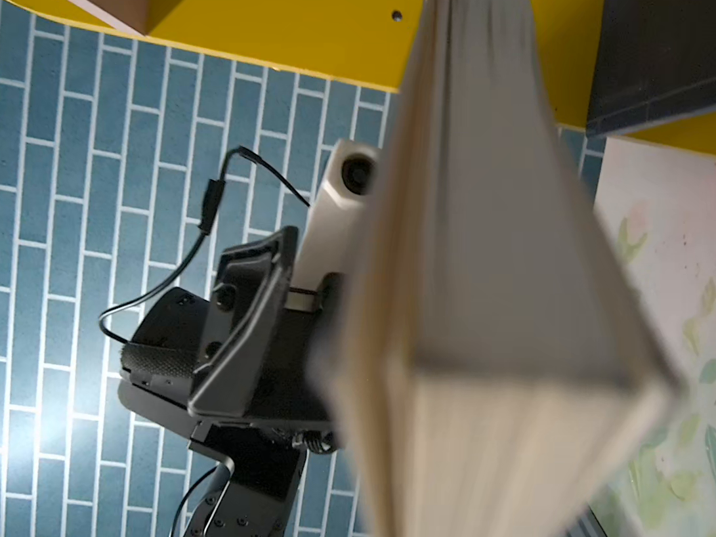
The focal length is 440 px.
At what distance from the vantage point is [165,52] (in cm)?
61.2

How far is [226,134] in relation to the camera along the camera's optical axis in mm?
620

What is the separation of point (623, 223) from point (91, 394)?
28.58 inches

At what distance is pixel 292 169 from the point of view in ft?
2.031

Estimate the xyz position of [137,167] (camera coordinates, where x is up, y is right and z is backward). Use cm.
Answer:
(12.5, -27.9, -63.8)

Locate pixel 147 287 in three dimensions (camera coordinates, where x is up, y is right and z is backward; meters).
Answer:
(-0.023, -0.274, -0.664)

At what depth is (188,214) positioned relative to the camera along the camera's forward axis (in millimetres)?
642

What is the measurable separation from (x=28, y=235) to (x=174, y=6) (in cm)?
53.4

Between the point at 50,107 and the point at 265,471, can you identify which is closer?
the point at 265,471

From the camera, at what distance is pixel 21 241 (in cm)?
66.8

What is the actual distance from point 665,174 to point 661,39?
0.281 meters

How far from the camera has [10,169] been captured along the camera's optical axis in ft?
2.145

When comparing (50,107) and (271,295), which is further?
(50,107)

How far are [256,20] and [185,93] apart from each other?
0.414m

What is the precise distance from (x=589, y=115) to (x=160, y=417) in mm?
287

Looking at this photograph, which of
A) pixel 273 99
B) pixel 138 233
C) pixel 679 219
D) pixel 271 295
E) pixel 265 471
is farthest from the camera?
pixel 138 233

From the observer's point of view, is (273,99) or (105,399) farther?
(105,399)

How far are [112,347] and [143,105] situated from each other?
1.007 feet

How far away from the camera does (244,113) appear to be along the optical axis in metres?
0.613

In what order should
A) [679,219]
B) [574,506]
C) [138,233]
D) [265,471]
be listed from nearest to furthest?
[574,506] < [265,471] < [679,219] < [138,233]

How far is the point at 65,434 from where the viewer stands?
70.9 cm

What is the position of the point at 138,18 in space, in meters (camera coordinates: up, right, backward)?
(0.120, -0.108, -0.244)

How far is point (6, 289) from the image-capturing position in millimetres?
681
